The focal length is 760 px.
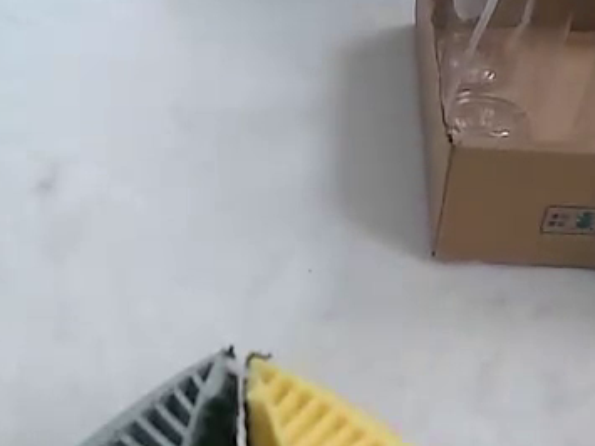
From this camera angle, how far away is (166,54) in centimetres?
35.6

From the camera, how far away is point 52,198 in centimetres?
29.0

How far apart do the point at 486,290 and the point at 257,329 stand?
0.079 meters

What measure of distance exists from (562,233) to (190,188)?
137mm

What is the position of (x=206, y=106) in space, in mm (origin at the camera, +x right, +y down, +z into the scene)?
(-39, -51, 328)

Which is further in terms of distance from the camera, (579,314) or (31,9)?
(31,9)

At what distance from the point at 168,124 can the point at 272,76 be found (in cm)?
5.5

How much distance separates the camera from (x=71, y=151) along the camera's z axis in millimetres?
309

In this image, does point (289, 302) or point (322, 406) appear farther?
point (289, 302)

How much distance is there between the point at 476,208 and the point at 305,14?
174mm

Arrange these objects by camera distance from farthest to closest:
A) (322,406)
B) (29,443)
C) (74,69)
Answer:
(74,69)
(29,443)
(322,406)

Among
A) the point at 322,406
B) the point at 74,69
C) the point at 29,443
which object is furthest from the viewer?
the point at 74,69

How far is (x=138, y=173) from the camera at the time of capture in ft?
0.982

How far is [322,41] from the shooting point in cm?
36.2

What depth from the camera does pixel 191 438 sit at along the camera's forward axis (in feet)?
0.345

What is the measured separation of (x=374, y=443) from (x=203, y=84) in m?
0.256

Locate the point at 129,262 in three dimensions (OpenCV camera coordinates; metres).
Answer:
(-0.059, 0.014, 0.267)

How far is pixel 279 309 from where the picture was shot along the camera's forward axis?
252mm

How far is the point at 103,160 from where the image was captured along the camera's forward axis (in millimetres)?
305

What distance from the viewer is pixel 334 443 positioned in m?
0.107

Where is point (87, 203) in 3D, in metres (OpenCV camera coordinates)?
(-0.080, -0.007, 0.288)

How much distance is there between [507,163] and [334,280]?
70mm
